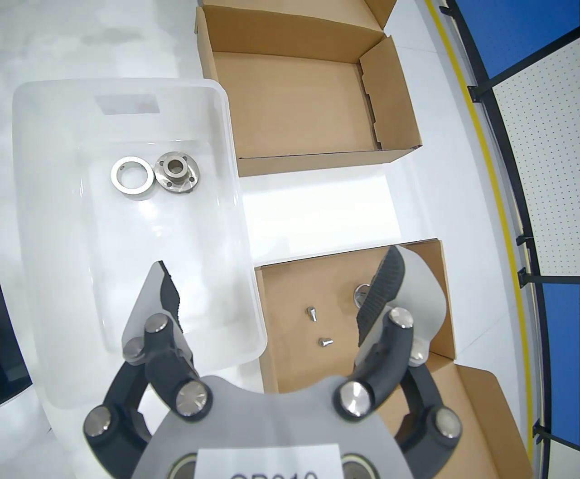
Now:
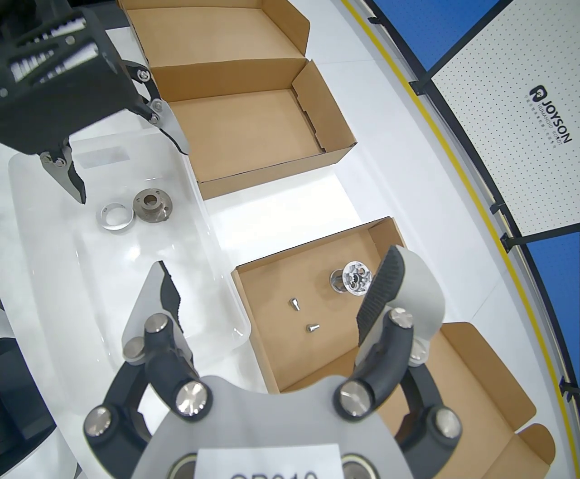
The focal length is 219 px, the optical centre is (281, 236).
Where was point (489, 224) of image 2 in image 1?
[511, 256]
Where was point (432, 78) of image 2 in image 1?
[493, 87]
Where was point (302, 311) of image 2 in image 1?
[318, 323]
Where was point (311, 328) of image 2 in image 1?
[323, 343]
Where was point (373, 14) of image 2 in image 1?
[446, 4]
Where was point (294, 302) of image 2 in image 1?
[312, 311]
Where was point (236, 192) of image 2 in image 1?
[273, 175]
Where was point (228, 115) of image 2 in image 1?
[280, 82]
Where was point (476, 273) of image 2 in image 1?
[484, 302]
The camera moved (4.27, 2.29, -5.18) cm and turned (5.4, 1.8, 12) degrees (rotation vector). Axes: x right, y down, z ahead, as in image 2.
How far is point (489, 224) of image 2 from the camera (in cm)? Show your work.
Match in image 1: (511, 256)
Lens distortion: too large to triangulate
Depth ≈ 163.9 cm
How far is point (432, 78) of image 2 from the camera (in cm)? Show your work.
Match in image 1: (493, 87)
Lens distortion: too large to triangulate
Depth ≈ 158.2 cm
